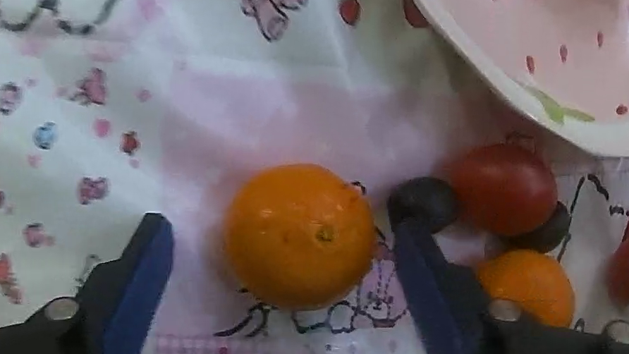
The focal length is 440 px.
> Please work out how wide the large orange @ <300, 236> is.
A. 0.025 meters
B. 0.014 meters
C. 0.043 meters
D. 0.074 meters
C
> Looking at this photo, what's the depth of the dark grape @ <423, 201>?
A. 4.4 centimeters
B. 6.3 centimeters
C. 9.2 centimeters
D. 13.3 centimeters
D
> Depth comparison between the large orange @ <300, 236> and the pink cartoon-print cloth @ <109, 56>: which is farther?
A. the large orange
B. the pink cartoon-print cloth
B
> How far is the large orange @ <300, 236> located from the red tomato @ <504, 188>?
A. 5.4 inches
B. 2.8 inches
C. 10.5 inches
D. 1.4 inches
B
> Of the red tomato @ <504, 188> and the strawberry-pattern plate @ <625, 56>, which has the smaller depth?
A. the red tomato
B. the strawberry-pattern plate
A
